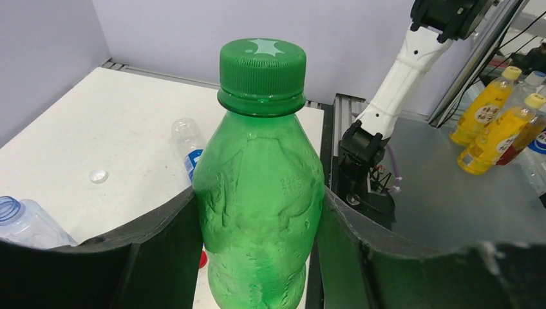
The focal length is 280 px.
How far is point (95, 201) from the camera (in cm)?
54.6
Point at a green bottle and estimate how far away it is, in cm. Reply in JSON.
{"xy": [257, 161], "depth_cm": 9.9}
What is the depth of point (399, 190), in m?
0.632
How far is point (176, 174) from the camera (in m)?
0.609
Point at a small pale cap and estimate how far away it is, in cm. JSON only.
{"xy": [98, 176], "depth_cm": 58.1}
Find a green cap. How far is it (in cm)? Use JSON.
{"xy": [262, 64], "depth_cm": 8.6}
